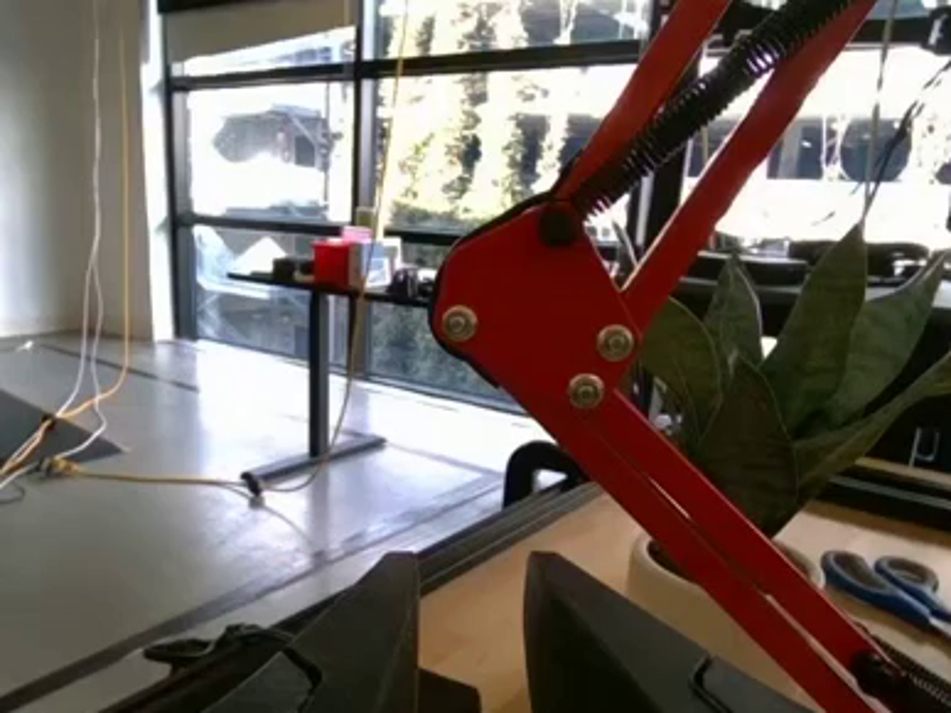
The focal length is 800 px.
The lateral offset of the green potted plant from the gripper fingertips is 156 mm to the right.
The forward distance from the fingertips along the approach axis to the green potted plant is 240 mm.
